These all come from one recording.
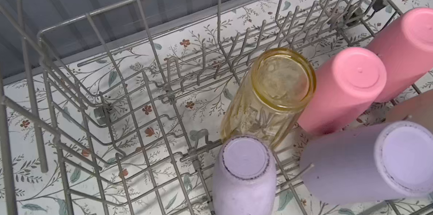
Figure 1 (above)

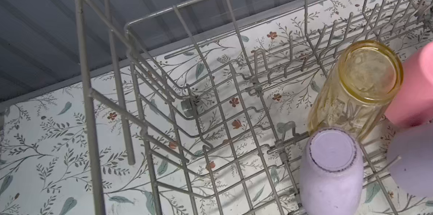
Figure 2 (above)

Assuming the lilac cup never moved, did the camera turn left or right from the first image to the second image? left
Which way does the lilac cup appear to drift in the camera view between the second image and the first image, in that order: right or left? left
